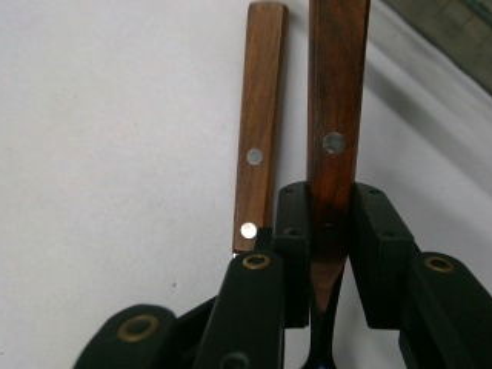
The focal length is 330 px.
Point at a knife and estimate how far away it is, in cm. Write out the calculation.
Position in the image: (257, 139)
Endpoints: (241, 126), (278, 129)
Apparent size = √((278 - 241)² + (129 - 126)²) = 37 px
Physical size ≈ 1.4 cm
Distance = focal length · physical size / apparent size = 330 · 1.4 / 37 = 12.5 cm
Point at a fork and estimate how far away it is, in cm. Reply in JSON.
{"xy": [337, 116], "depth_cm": 8.3}
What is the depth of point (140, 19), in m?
0.137
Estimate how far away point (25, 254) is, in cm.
13.6
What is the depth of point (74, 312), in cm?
13.4
